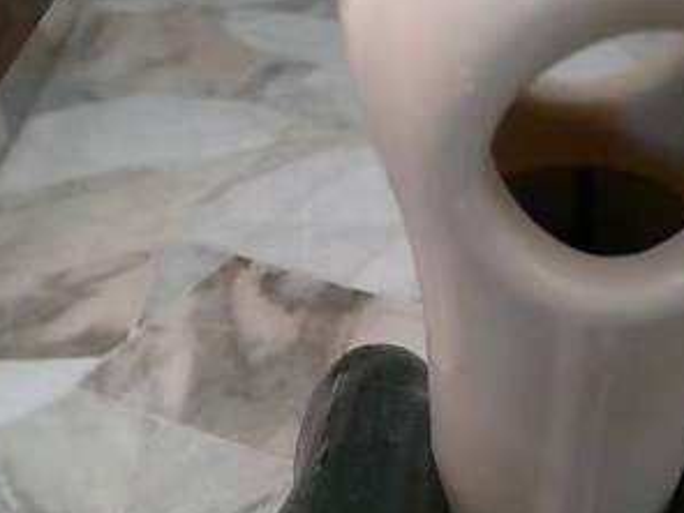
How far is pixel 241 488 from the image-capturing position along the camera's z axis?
1034 mm

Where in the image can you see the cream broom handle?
[611,264]

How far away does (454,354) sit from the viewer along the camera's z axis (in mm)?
65

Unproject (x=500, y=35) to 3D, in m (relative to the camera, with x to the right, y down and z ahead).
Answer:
(0.011, -0.015, 0.064)

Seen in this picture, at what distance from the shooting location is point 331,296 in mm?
1280

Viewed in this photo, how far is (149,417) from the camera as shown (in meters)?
1.135

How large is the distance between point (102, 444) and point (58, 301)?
0.286m

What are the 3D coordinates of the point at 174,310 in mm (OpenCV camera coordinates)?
(-217, 74, 1285)

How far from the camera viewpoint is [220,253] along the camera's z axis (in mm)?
1381

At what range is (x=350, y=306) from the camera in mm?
1263

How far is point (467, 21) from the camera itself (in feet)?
0.212

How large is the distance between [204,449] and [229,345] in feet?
0.563

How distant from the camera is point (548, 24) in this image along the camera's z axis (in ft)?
0.207
